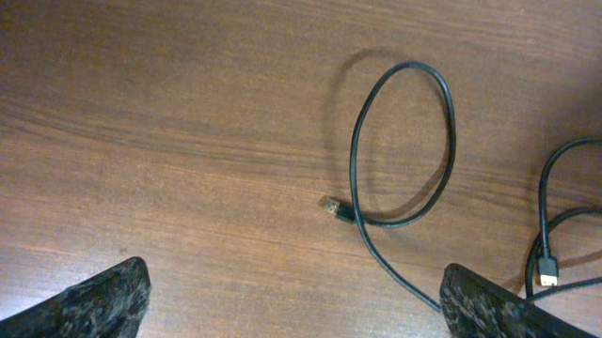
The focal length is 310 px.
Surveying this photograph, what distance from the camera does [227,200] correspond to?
0.951 ft

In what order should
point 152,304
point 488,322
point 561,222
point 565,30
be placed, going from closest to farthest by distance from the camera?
point 488,322 → point 152,304 → point 561,222 → point 565,30

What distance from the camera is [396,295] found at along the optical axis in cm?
28.6

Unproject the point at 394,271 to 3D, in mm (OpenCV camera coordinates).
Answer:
(87, 96, 286)

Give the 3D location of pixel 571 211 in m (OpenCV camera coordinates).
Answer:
(0.268, 0.042, 0.300)

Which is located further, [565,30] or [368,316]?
[565,30]

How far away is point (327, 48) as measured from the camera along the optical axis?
0.311 m

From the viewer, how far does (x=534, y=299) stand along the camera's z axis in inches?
11.43

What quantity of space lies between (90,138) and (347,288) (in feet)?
0.931

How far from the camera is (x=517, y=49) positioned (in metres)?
0.319

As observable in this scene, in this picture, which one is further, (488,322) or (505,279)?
(505,279)

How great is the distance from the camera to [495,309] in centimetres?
7.3

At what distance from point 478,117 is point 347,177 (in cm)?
14.9

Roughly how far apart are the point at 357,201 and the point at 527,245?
176mm

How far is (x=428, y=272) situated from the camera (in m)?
0.290

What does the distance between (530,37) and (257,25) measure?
0.949 ft

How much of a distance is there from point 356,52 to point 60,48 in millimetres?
296

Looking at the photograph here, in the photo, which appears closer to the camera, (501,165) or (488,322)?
(488,322)

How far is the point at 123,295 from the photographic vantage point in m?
0.079

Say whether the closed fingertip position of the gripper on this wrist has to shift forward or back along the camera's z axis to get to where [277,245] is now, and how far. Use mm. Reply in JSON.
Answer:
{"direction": "forward", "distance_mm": 192}

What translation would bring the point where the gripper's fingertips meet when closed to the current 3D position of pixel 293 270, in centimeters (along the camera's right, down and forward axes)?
(-0.7, 6.1, 19.0)

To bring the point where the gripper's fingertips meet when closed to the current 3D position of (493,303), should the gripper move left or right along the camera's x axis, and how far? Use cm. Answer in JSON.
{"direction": "right", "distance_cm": 4.8}

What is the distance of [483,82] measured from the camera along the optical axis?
0.313 m

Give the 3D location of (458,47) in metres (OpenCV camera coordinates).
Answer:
(0.164, -0.128, 0.317)

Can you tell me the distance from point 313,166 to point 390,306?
0.150m

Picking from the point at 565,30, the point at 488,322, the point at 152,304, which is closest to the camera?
the point at 488,322

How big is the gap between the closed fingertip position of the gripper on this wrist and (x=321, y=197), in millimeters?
200
